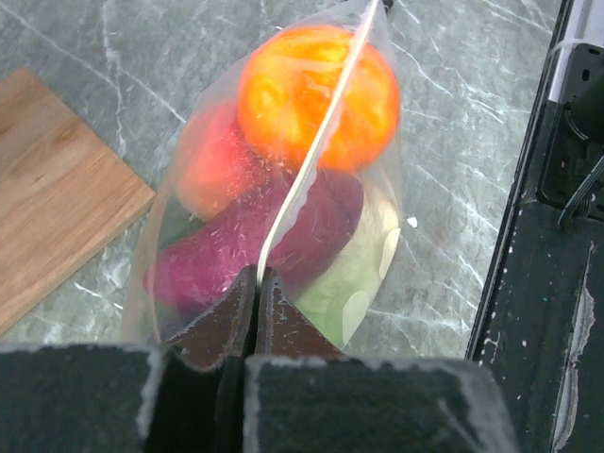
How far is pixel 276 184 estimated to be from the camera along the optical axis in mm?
182

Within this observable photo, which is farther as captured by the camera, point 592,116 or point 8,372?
point 592,116

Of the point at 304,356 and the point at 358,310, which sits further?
the point at 358,310

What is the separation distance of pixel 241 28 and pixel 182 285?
0.376 m

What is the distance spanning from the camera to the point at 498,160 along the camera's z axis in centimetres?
39.4

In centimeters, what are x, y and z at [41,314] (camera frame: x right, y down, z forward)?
(-21.7, 7.3, 32.5)

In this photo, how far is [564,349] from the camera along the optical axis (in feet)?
1.066

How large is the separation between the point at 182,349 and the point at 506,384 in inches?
12.37

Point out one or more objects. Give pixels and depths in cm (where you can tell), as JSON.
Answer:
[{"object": "orange ball", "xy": [311, 91], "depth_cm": 19.5}, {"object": "zip-top bag", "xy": [165, 212]}, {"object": "red-pink fruit", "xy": [210, 160], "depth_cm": 20.8}, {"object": "fake food", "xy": [311, 226], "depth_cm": 17.7}]

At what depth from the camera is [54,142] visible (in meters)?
0.373

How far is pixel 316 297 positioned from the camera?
0.624ft

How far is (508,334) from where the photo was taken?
33.0 cm

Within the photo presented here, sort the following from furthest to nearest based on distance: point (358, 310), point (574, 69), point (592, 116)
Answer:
point (574, 69) → point (592, 116) → point (358, 310)

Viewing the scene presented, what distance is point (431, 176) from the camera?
15.17 inches

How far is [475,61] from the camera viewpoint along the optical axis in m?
0.441

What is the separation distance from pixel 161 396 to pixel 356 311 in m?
0.197

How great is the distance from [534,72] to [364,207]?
34.6 cm

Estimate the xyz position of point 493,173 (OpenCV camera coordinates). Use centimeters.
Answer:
(17.8, -5.0, 38.8)
